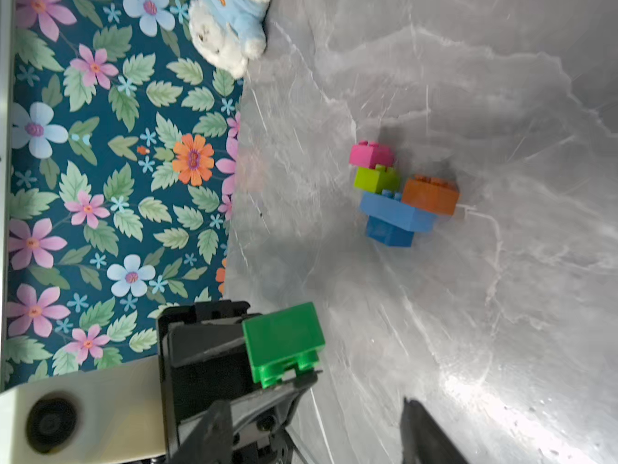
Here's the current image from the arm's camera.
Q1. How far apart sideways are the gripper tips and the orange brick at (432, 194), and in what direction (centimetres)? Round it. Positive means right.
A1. 10

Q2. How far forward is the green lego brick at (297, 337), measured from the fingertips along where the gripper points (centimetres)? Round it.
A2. 4

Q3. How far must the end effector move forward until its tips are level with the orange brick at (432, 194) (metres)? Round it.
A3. 0.17

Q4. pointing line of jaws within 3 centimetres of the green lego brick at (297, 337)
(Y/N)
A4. Y.

